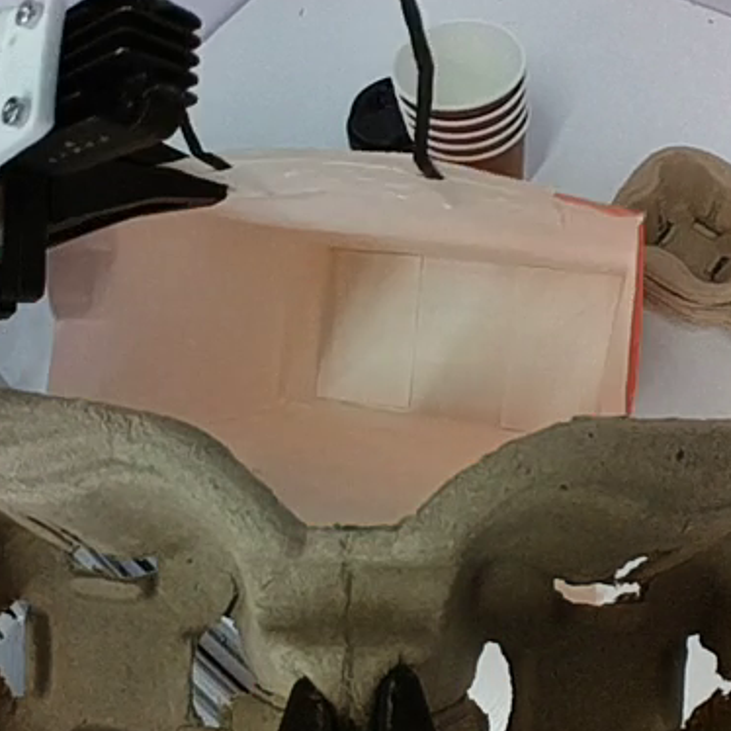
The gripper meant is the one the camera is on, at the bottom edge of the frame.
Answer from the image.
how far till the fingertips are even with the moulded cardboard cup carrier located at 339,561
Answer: 9 millimetres from the fingertips.
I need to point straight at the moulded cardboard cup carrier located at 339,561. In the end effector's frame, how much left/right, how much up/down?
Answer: Shift 3 millimetres to the left and 23 millimetres up.
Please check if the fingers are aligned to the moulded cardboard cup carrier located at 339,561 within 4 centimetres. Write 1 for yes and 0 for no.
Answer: 1
